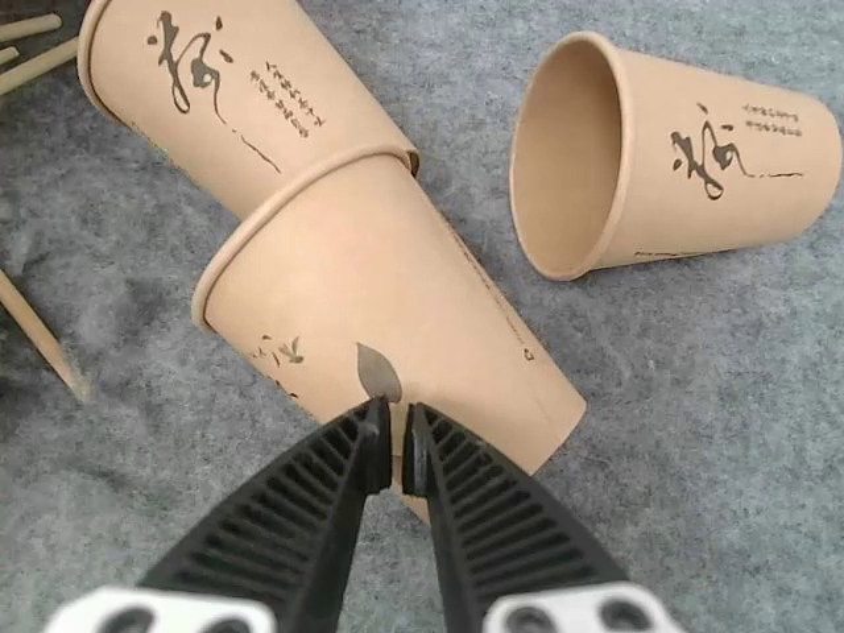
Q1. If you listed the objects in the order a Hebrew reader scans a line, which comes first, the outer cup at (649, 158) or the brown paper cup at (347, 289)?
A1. the outer cup

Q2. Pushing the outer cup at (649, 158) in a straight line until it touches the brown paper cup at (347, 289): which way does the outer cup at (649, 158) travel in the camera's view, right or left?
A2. left

